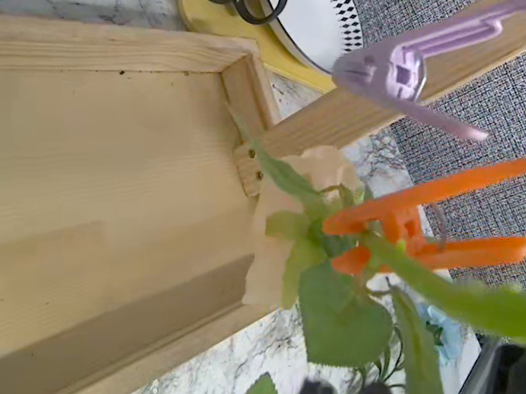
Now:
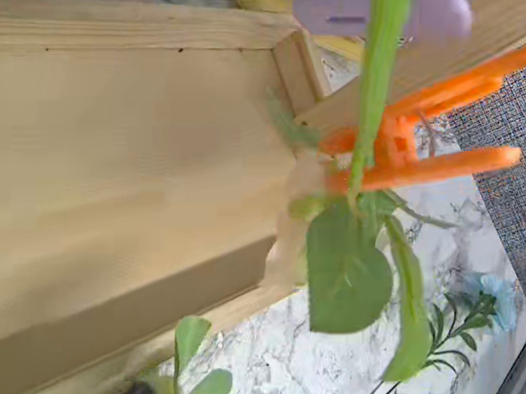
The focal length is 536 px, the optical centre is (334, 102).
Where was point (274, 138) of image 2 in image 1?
[222, 167]
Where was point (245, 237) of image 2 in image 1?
[187, 273]
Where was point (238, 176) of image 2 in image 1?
[180, 206]
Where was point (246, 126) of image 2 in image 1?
[190, 153]
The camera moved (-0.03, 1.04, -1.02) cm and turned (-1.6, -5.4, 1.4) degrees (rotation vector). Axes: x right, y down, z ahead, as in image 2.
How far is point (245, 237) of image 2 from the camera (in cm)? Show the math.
Match in image 1: (187, 273)
Lens distortion: small, but non-square pixels can throw off triangulation
Estimated depth ≈ 46.1 cm
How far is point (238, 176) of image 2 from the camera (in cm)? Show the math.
Match in image 1: (180, 206)
Lens distortion: small, but non-square pixels can throw off triangulation
Estimated depth ≈ 47.9 cm
